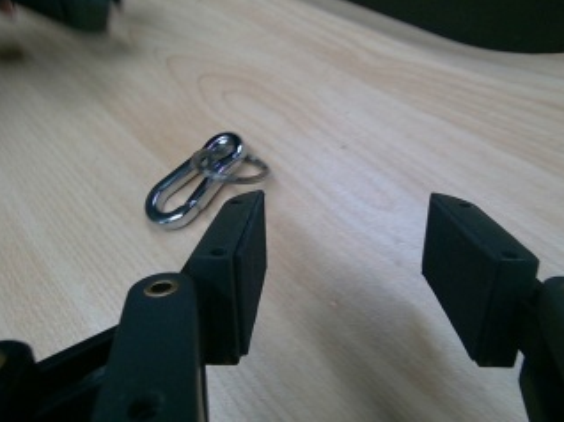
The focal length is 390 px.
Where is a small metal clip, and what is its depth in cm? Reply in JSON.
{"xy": [215, 162], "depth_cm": 16.0}
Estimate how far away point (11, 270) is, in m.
0.147
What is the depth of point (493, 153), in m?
0.147
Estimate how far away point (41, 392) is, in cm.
5.9
